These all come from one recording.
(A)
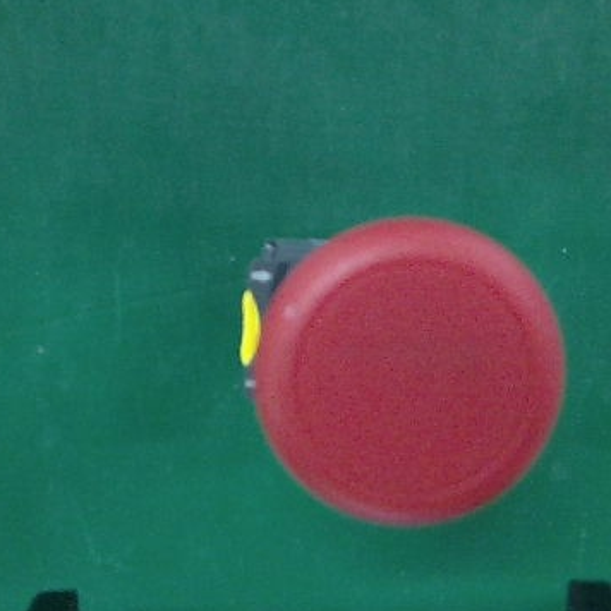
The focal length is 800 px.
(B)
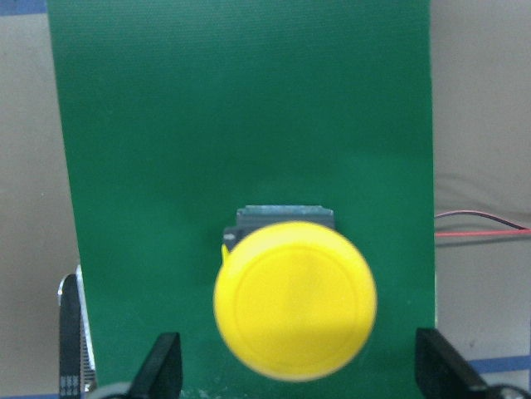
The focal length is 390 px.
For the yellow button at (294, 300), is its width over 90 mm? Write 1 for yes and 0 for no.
0
